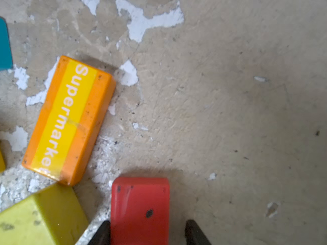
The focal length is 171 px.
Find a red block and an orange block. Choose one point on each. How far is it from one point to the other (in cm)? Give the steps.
Red block: at (139, 206), depth ≈ 8.4 cm
Orange block: at (68, 119), depth ≈ 8.7 cm
Offset across the image ≈ 5.4 cm
Depth offset = 8.7 - 8.4 = 0.3 cm
Distance = √(offset across the image² + depth offset²) = √(5.4² + 0.3²) = 5.4 cm
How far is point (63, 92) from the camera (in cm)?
8.7
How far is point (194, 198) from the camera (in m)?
0.10
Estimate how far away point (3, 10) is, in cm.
10.4
